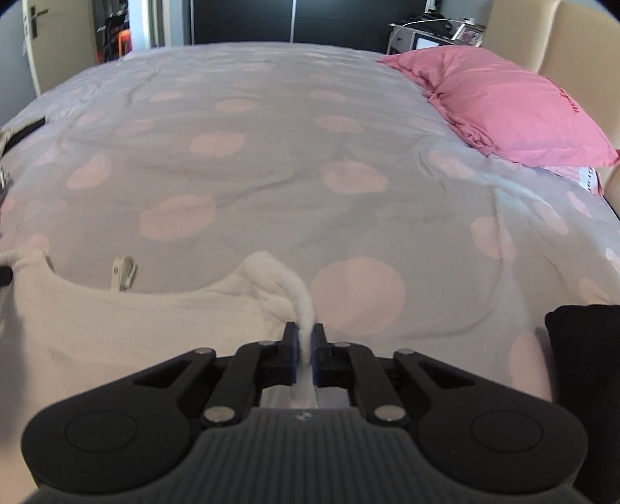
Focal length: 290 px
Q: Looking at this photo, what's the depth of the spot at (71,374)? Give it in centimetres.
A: It's about 13.4 cm away.
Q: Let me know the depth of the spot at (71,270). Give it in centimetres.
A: It's about 19.3 cm away.
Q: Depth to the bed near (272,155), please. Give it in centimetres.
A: Maybe 32.6 cm.
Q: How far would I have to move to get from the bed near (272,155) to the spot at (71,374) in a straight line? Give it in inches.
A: approx 11.7 in
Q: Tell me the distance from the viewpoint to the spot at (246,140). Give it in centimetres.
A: Maybe 34.8 cm.
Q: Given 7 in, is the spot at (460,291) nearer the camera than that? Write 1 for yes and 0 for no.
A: 0
